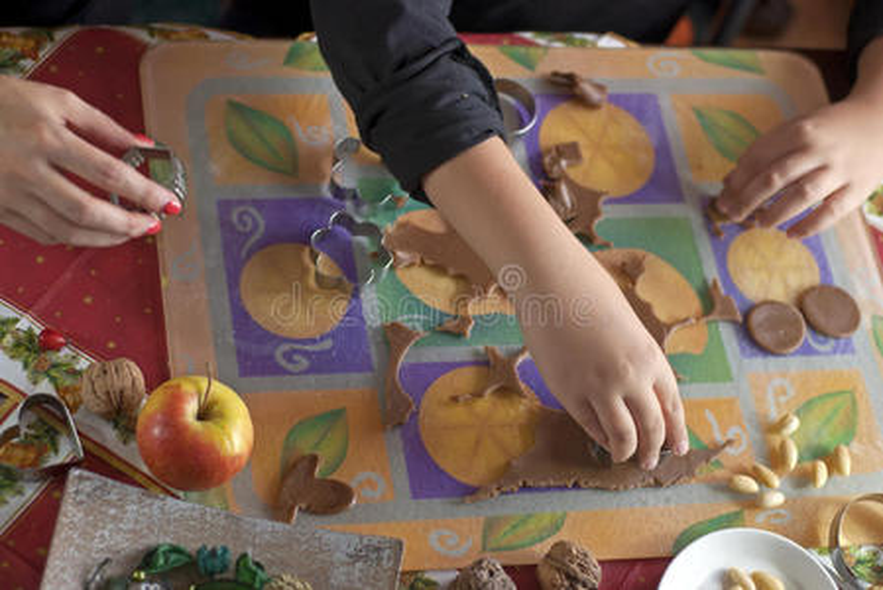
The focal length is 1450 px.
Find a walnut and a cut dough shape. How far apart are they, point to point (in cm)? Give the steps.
Walnut: at (115, 390), depth ~ 85.1 cm
Cut dough shape: at (583, 467), depth ~ 90.8 cm
Difference in the image plane ~ 28.5 cm
Depth difference = 90.8 - 85.1 = 5.7 cm
Straight-line distance = sqrt(difference in the image plane**2 + depth difference**2) = sqrt(28.5**2 + 5.7**2) = 29.1 cm
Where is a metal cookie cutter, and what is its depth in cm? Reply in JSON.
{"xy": [354, 233], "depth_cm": 96.5}
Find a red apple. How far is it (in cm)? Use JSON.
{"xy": [195, 433], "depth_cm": 83.0}
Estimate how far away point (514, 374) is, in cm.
92.7
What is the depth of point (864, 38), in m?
1.104
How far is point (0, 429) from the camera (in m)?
0.845
